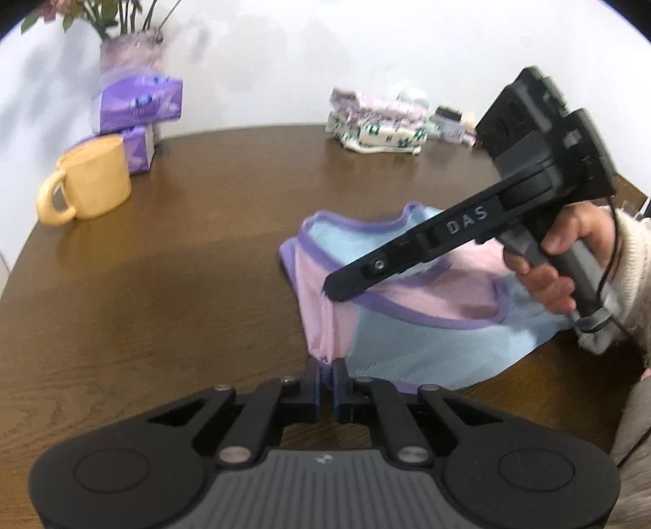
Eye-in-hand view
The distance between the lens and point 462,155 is 26.1 in.
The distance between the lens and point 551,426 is 6.5 in.
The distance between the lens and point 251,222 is 11.7 in.
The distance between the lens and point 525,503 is 1.5 in.
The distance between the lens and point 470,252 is 11.7 in.
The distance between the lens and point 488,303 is 9.5 in.
